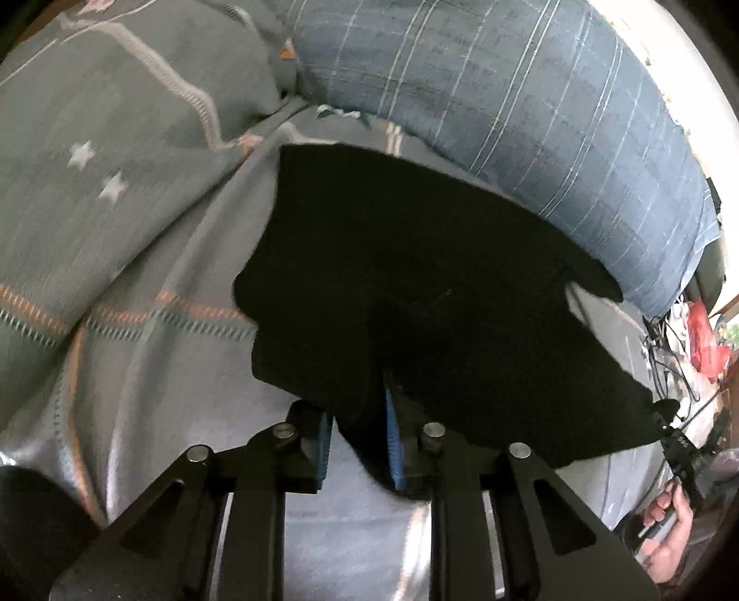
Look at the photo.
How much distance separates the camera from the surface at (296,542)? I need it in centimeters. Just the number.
8.3
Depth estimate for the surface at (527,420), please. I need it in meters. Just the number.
0.146
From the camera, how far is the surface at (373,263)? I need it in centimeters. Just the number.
16.8
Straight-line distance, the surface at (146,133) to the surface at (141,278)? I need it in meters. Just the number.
0.090
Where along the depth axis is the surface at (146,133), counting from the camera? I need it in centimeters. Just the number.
11.3
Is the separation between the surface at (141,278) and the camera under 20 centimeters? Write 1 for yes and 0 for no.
1
